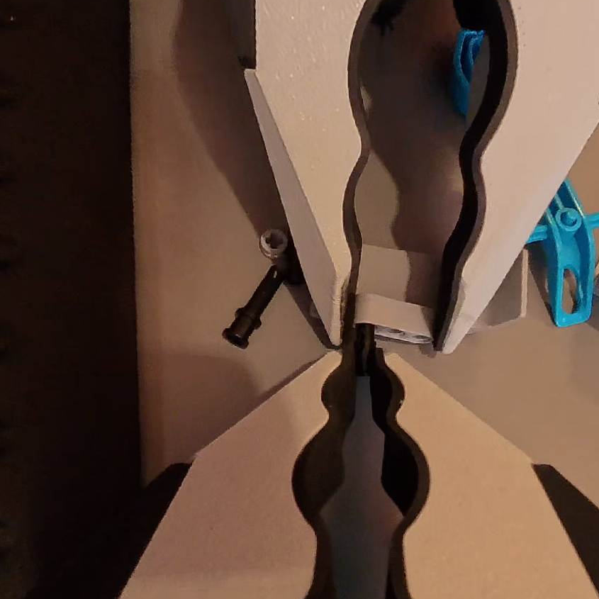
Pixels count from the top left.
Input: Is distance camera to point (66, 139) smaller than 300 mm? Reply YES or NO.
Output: YES
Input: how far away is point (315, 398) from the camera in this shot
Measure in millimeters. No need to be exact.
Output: 109 mm or so.
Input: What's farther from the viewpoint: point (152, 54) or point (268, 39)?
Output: I'd go with point (152, 54).
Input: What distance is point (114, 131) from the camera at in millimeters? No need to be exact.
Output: Looks like 171 mm.
